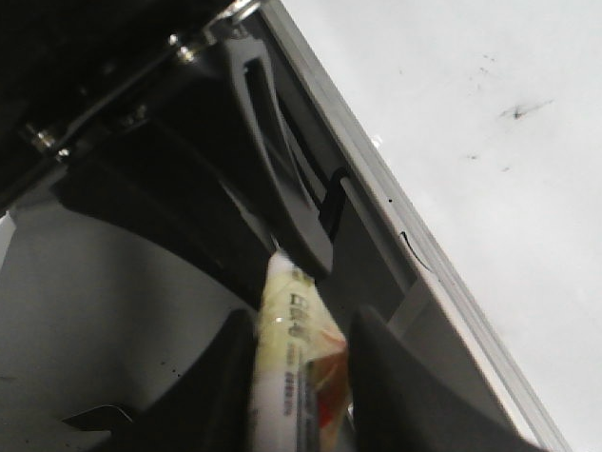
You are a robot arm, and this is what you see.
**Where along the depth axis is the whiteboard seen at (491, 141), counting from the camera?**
It's 28.2 centimeters away.

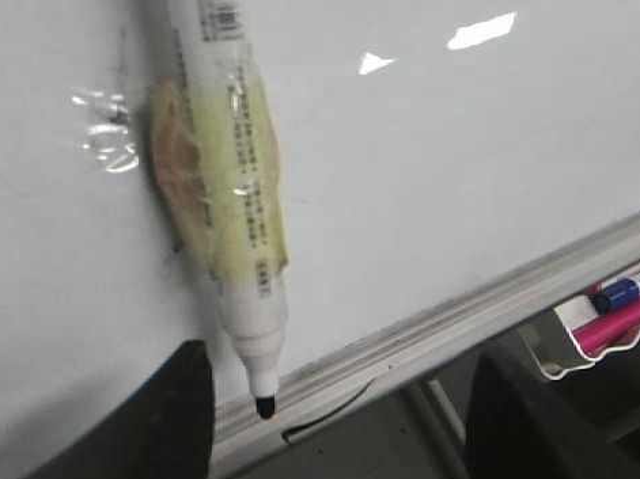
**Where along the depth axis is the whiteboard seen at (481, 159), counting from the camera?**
It's 21.2 centimeters away.

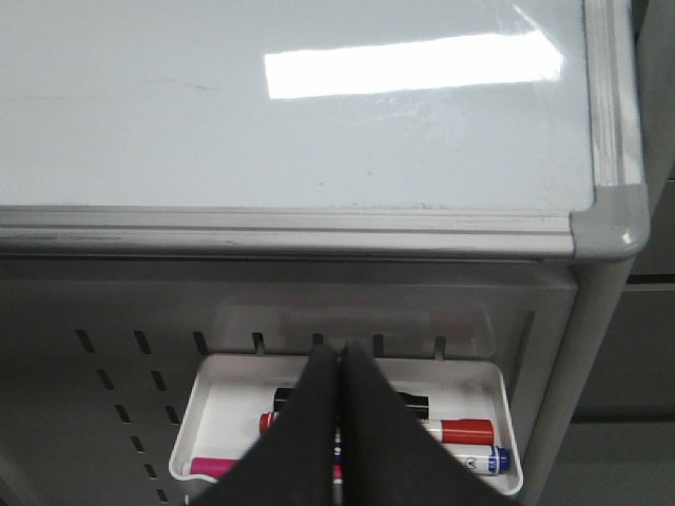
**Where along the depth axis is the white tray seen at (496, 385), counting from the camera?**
It's 33.5 centimeters away.

